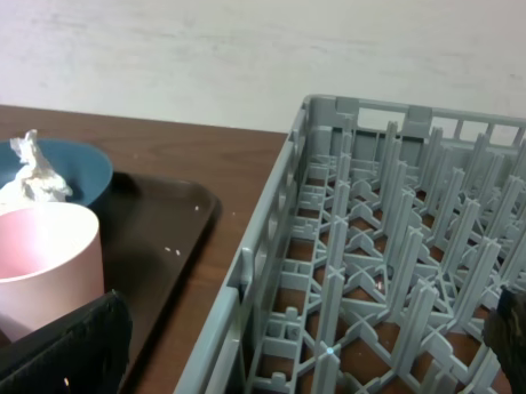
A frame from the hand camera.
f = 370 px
sideways offset of the brown tray at (157,211) from fingertips: 164 millimeters left
jaw tips to the brown tray at (157,211) forward along the gripper's axis: 283 millimeters
the white tissue at (38,186) lateral offset relative to the gripper: 260 millimeters left
the pink cup at (25,260) left-right offset relative to the gripper: 197 millimeters left
remaining end effector advance to the pink cup at (25,260): 140 millimeters
